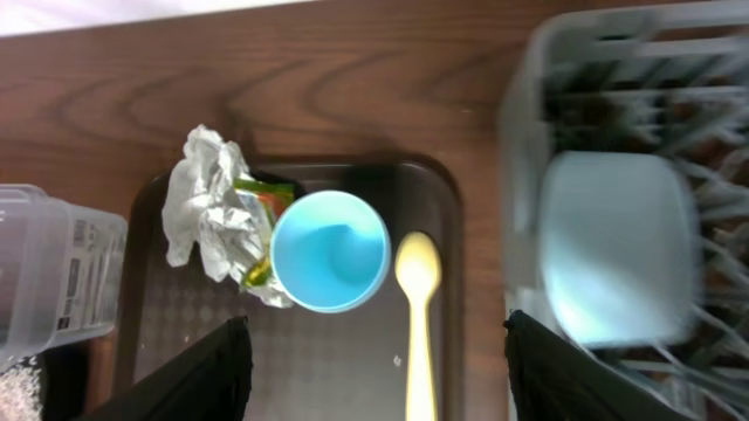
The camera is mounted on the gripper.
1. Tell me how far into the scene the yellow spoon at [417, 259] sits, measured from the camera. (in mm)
306
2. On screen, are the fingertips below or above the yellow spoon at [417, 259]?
below
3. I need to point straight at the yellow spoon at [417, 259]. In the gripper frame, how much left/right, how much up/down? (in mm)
right 36; down 93
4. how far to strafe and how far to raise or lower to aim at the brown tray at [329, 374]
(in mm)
left 35; down 182
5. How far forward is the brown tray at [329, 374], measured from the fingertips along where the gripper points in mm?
154
